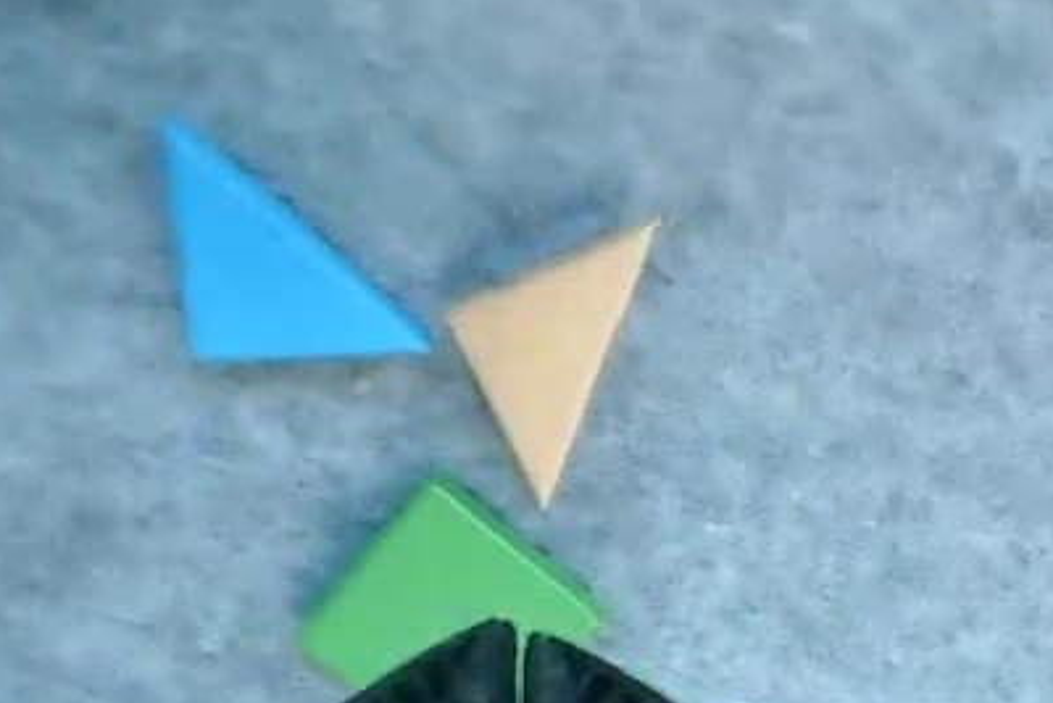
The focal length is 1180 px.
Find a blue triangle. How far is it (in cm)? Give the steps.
Location: (256, 285)
Endpoints: (190, 347), (303, 225)
Size in pixels = sqrt((303 - 190)^2 + (347 - 225)^2) = 166 px
Physical size ≈ 2.4 cm
Distance from the camera = focal length * physical size / size in pixels = 1180 * 2.4 / 166 = 17.1 cm
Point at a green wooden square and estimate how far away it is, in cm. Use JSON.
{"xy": [425, 580], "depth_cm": 18.3}
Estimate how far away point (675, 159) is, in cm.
17.7
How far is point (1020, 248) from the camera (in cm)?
18.3
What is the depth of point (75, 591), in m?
0.19
